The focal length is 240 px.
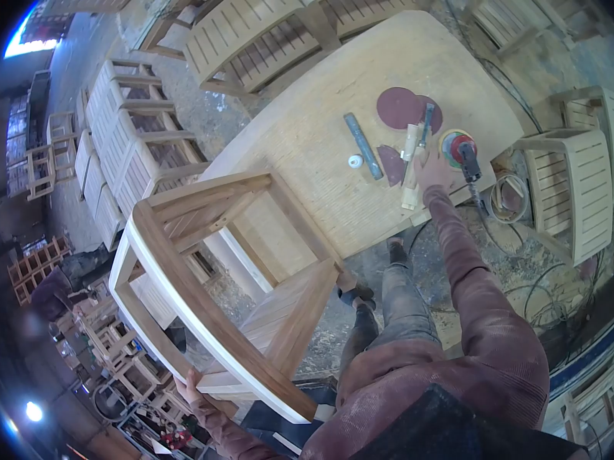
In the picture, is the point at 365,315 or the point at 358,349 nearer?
the point at 358,349

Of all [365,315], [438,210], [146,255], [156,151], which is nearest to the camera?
[146,255]

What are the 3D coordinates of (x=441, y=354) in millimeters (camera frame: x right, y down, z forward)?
(269, 255, 374)

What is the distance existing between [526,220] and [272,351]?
1.310m

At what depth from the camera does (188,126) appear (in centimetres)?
127.6

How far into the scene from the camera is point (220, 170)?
30.89 inches

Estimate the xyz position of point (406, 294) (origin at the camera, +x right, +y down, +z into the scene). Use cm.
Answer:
(26.9, 17.5, 58.6)

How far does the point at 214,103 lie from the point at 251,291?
1.084 meters

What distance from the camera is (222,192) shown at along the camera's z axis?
47.9 centimetres

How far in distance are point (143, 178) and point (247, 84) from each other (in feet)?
2.263

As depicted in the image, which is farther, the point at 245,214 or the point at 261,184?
the point at 245,214

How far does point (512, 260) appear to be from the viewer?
2.989ft

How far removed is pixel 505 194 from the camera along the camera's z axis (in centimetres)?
69.9

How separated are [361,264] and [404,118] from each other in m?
0.823

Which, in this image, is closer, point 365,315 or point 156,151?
point 365,315

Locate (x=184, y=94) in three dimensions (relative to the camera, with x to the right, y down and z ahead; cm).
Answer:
(-82.2, -89.3, 122.5)

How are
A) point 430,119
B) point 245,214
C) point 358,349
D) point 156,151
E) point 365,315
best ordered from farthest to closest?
point 156,151 → point 365,315 → point 245,214 → point 358,349 → point 430,119

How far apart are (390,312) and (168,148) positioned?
1483 mm

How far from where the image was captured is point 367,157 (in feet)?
1.957

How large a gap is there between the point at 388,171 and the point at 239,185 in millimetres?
391

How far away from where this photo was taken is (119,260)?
0.324 m

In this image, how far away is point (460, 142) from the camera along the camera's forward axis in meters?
0.451

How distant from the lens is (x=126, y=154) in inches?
36.71
